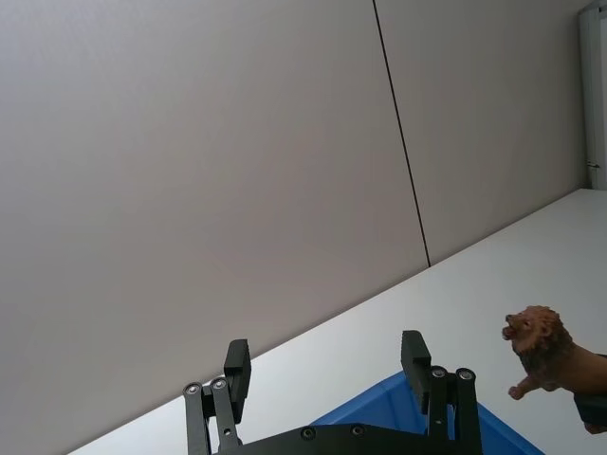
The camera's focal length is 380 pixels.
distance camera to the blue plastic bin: 356 mm
